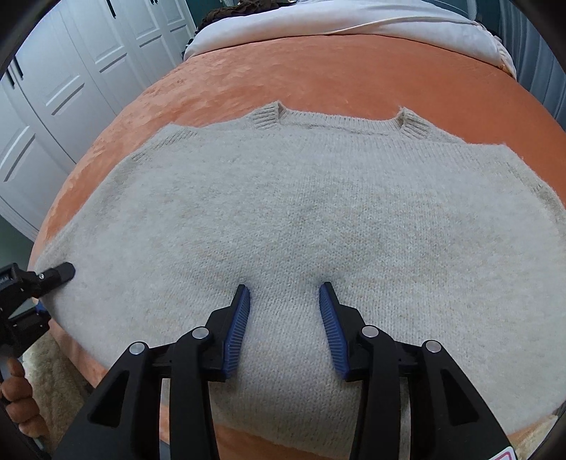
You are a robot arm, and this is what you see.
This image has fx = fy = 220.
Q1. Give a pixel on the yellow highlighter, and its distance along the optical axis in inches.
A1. no yellow highlighter in view

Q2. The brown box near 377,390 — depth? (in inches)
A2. brown box not found

Q3. Give the 3D distance separating pixel 344,165 and pixel 357,92. (in inches)
A3. ~6.6 in

Q4. Give a pixel on the cream knitted sweater, and its distance along the optical axis in inches.
A4. 300,219, 5.1 in

